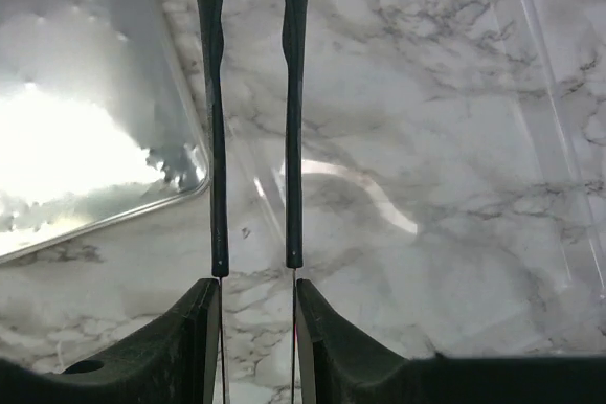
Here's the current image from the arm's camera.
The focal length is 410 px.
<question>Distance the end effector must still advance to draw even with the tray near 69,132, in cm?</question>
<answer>15.2</answer>
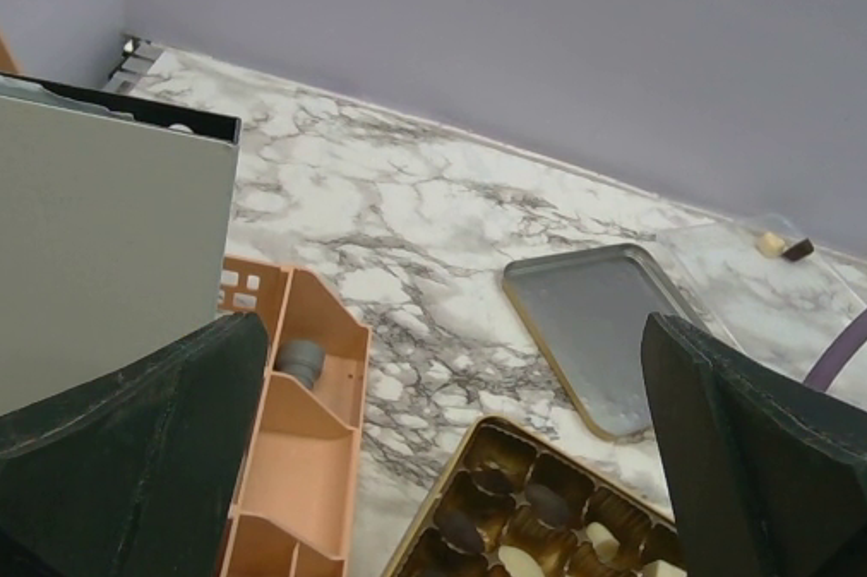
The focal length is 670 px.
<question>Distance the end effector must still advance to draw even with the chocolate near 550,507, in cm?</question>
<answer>6.6</answer>
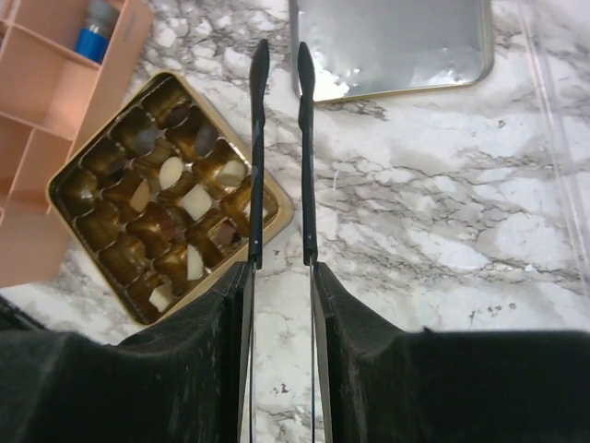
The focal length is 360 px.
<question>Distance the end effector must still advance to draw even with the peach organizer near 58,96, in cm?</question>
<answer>27.9</answer>
